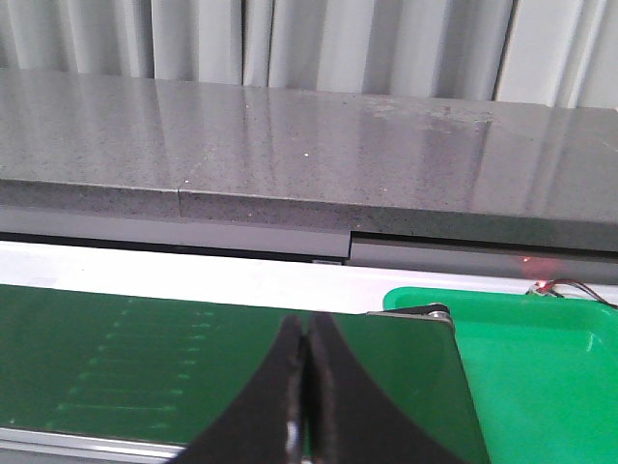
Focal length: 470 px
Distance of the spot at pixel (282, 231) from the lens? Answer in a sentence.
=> The range from the camera to the spot at pixel (282, 231) is 62.6 centimeters.
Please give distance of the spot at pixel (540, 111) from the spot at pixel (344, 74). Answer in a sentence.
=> The real-world distance between the spot at pixel (540, 111) and the spot at pixel (344, 74) is approximately 43.7 centimeters.
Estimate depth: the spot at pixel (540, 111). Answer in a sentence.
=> The range from the camera to the spot at pixel (540, 111) is 104.1 centimeters.
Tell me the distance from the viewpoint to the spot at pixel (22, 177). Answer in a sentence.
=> As far as I can tell, the spot at pixel (22, 177) is 61.3 centimeters from the camera.
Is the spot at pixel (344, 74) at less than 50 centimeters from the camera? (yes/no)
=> no
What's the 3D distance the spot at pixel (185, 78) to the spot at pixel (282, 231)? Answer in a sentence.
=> The distance separating the spot at pixel (185, 78) and the spot at pixel (282, 231) is roughly 68.4 centimeters.
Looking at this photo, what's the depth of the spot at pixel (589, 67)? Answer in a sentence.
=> From where the picture was taken, the spot at pixel (589, 67) is about 105.2 centimeters away.
